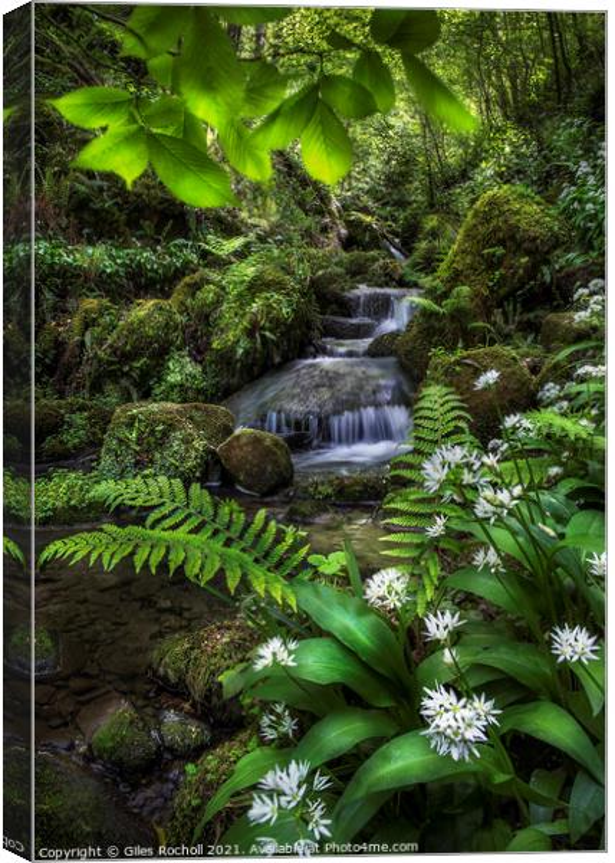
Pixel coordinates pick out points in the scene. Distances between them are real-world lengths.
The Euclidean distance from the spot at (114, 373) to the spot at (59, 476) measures one foot.
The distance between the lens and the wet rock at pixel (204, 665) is six feet.
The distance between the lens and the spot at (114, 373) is six feet.
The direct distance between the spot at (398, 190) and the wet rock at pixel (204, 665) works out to four feet.
